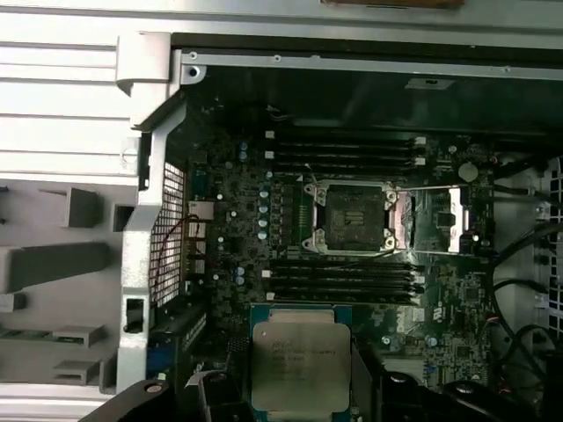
Determine the distance from the surface at [523, 396] to the surface at [382, 148]. In centimetres, please.
29.3 cm.
Which is nearest the camera out of the surface at [125, 69] and the surface at [382, 148]?
The surface at [125, 69].
which one is more distant the surface at [444, 108] or the surface at [523, 396]
The surface at [523, 396].
